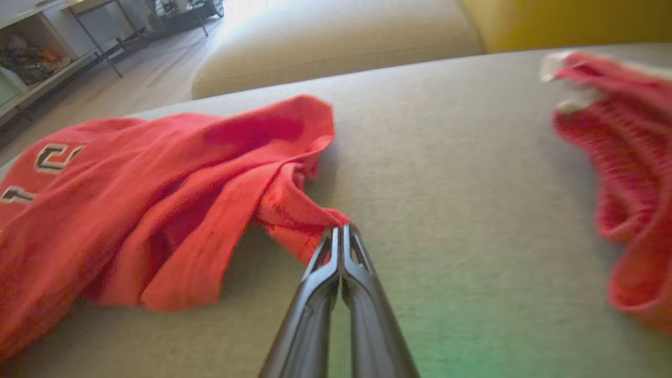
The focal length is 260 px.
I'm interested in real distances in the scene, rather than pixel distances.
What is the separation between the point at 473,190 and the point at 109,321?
8.47 inches

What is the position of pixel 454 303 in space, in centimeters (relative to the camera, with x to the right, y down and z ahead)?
(5.1, 4.1, 11.2)

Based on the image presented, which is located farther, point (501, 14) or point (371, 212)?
point (501, 14)

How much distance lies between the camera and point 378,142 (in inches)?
7.36

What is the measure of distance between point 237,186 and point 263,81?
43.3 centimetres

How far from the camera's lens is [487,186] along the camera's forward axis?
0.475 feet

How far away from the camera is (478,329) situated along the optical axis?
4.11 inches

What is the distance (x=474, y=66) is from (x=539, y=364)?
244mm

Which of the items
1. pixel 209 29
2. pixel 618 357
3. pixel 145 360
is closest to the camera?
pixel 618 357

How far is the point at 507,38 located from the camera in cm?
41.6

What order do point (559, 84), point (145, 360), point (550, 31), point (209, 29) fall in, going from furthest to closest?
1. point (209, 29)
2. point (550, 31)
3. point (559, 84)
4. point (145, 360)

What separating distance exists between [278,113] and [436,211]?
0.114 metres

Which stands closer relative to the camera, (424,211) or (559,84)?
(424,211)

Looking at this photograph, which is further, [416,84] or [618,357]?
[416,84]

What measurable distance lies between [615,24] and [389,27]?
1.063 ft

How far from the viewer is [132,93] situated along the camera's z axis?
1.554 metres

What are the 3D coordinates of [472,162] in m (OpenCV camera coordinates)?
(0.083, -0.029, 0.158)

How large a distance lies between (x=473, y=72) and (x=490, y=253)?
0.186 metres

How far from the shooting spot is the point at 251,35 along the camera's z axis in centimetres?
53.0

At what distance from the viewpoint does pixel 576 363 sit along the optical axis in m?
0.092

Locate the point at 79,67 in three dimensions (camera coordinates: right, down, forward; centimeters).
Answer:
(-196.5, -108.2, 186.1)

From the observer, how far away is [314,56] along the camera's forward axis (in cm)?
45.7

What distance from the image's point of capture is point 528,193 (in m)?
0.137
